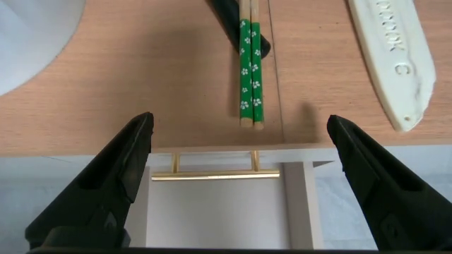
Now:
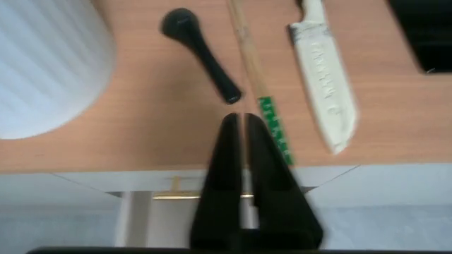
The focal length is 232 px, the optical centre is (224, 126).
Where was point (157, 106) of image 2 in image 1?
[148, 62]
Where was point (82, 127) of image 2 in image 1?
[41, 93]
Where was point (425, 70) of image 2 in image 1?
out of view
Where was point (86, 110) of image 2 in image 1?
[44, 68]
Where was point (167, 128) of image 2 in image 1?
[163, 95]
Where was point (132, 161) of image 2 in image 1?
hidden
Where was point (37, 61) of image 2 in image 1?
out of view
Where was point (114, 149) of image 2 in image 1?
[87, 124]
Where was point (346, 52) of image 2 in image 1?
out of view
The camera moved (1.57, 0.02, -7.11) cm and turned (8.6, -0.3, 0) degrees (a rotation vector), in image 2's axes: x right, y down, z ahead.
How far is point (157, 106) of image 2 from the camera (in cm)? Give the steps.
In image 1: (148, 62)
Lens distortion: small
With the camera's turn undone = (148, 62) rotated by (-8.6, 0.3, 0) degrees = (152, 98)
Shift in y = 98 - 106 = -8 px, too small to triangulate
Depth by eye ≈ 25.5 cm
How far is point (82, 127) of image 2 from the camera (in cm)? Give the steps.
In image 1: (41, 93)
Lens distortion: small
With the camera's turn undone = (41, 93) rotated by (-8.6, 0.3, 0) degrees = (45, 128)
Shift in x = 45 - 82 = -37 px
Pixels from centre = 45 - 224 = -179 px
Depth = (focal length × move right - pixels from centre × move ahead) / shift = (232 × 1.57 - (-179) × (-7.11)) / (-37) = (364.24 - 1272.69) / (-37) = -908.45 / (-37) = 24.6 cm
